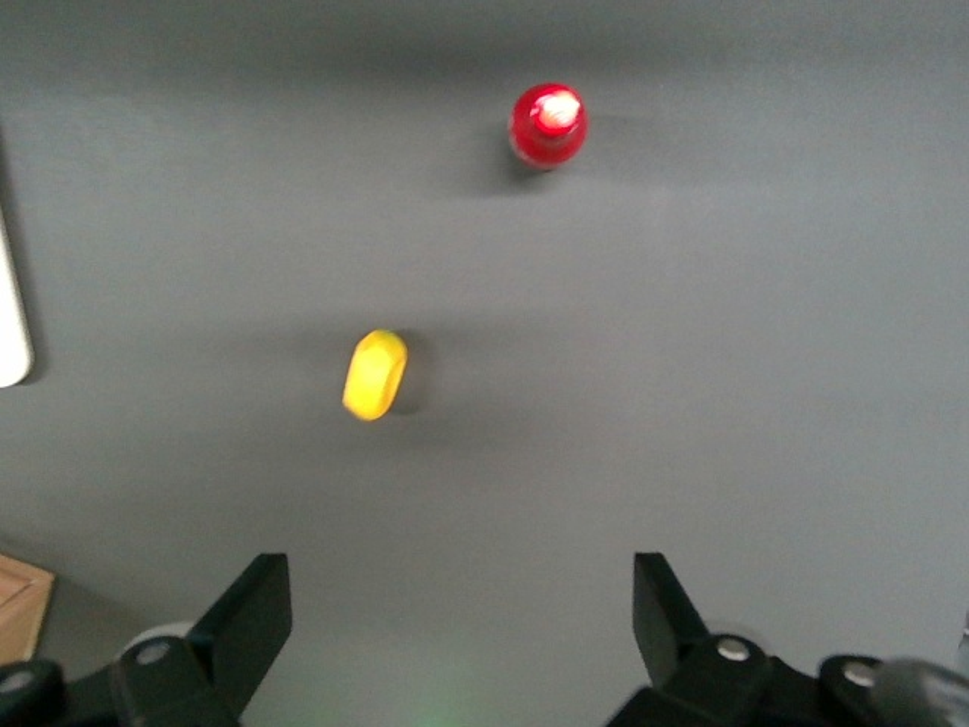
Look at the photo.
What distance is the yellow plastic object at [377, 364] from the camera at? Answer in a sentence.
The camera is separated from the yellow plastic object at [377, 364] by 501 mm.

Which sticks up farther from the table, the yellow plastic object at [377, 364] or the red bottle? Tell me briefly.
The one that's taller is the red bottle.

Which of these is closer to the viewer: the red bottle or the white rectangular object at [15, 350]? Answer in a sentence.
Of the red bottle and the white rectangular object at [15, 350], the camera is closer to the red bottle.

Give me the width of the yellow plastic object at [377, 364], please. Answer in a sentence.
The true width of the yellow plastic object at [377, 364] is 47 mm.

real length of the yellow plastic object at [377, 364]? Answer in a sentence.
In the real world, the longest dimension of the yellow plastic object at [377, 364] is about 80 mm.

